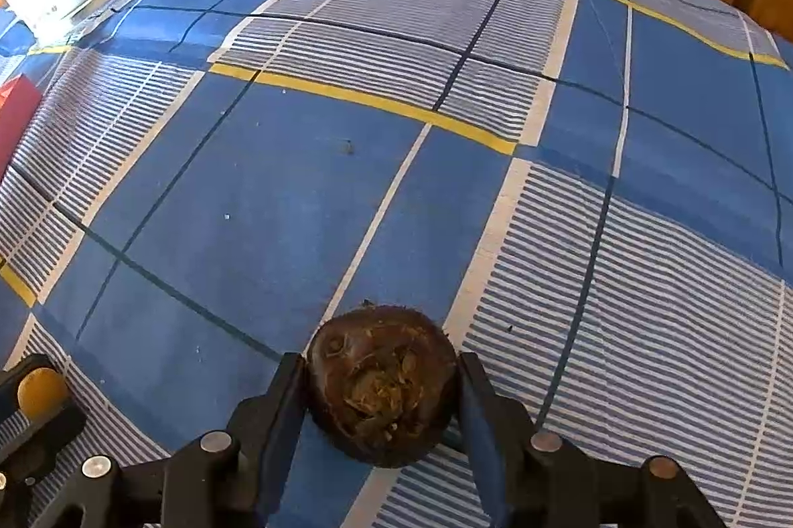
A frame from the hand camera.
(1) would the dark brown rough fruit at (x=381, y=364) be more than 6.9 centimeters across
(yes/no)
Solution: No
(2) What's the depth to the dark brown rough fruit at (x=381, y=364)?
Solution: Around 10.4 centimeters.
